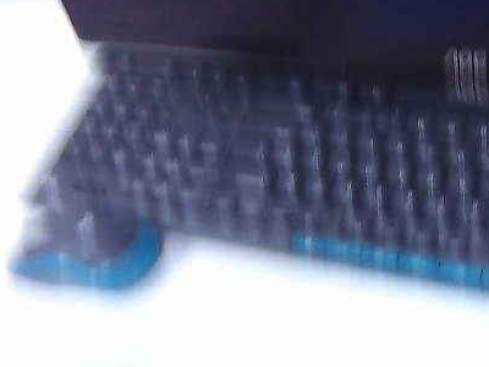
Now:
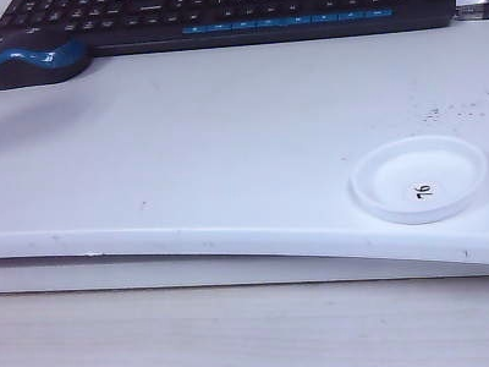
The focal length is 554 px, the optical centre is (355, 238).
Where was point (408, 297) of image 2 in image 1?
out of view
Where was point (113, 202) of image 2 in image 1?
out of view
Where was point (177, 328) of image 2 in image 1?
out of view
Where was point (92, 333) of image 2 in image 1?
out of view
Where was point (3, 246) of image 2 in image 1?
out of view
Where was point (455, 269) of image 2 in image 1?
out of view
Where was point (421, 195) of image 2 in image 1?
out of view
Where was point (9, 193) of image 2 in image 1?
out of view
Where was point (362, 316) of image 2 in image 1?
out of view
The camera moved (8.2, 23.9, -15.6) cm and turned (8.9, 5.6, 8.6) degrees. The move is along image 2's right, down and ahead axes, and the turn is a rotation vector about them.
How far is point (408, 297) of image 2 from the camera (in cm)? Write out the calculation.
Same point in image 1: out of view, so can't triangulate
Estimated depth ~ 30.3 cm
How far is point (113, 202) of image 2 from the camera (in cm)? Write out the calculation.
Same point in image 1: out of view, so can't triangulate
Estimated depth ~ 31.3 cm
